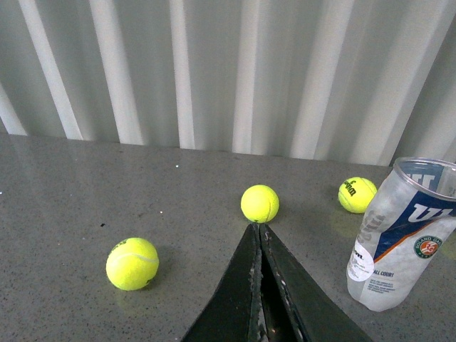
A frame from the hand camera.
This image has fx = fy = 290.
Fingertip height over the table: 0.276 metres
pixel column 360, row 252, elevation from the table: 0.087 metres
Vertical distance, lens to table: 0.349 metres
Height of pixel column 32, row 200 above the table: 0.000 metres
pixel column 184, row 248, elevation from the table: 0.000 metres
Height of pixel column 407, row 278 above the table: 0.067 metres
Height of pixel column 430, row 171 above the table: 0.189 metres
